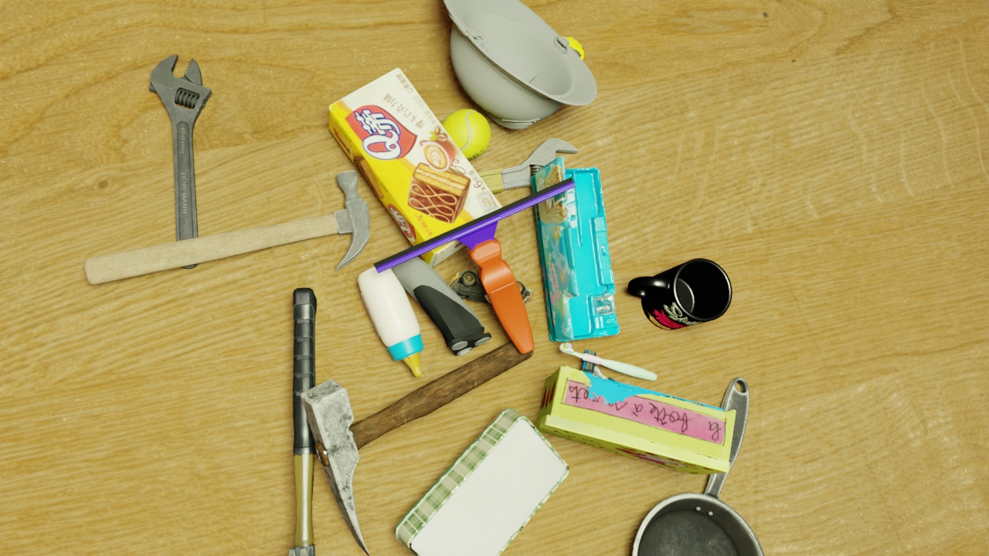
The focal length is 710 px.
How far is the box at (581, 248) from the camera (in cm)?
90.3
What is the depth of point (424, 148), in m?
0.86
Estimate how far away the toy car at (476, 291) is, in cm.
91.7
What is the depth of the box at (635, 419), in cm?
87.0
